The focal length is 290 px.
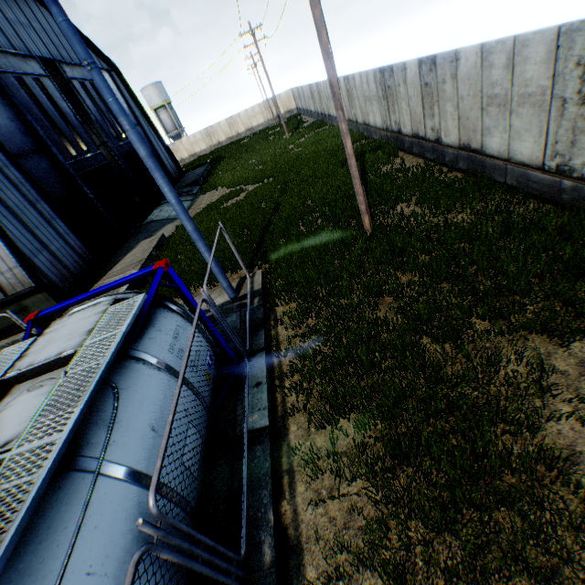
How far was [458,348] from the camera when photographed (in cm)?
528

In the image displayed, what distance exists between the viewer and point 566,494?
11.4 ft

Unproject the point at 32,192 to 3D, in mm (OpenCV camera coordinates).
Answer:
(-12245, -4713, 13773)

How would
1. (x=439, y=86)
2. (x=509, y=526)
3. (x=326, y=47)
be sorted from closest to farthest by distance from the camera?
(x=509, y=526)
(x=326, y=47)
(x=439, y=86)

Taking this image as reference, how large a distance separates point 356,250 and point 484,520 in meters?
6.93

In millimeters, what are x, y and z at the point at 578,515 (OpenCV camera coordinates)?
(3052, 2388, 3125)

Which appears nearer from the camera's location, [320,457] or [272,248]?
[320,457]

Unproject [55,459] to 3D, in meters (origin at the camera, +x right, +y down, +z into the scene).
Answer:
(-2.02, 1.42, 2.49)

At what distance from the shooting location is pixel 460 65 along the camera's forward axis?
897 centimetres

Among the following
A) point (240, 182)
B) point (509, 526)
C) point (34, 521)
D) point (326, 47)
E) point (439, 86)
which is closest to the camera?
point (34, 521)

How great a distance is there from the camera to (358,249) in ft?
29.7

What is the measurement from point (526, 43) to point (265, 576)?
1134 cm

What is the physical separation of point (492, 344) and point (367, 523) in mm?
3675

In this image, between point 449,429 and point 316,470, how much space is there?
2.07 meters

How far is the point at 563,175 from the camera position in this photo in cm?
701

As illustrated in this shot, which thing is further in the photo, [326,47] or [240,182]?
[240,182]

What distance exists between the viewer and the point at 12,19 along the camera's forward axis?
54.9 feet

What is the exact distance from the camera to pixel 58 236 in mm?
14328

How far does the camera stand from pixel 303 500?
444 cm

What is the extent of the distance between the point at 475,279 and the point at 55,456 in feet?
23.2

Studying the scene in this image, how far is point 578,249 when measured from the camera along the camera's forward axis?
5.65 metres

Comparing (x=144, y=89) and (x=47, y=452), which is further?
(x=144, y=89)

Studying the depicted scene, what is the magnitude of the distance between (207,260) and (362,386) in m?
5.55
